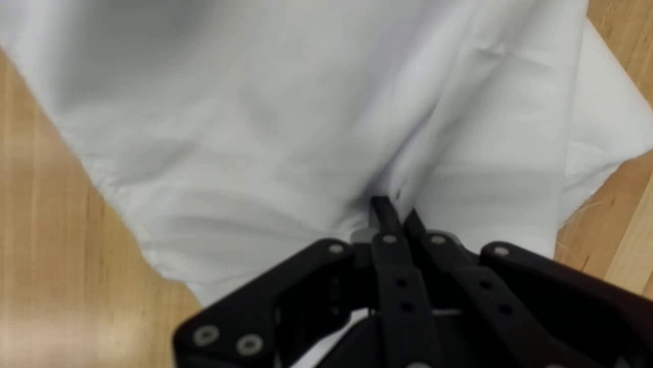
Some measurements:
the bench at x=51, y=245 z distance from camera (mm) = 177
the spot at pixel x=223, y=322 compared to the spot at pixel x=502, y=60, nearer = spot at pixel x=223, y=322
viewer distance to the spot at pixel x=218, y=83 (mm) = 158
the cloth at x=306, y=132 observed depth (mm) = 163
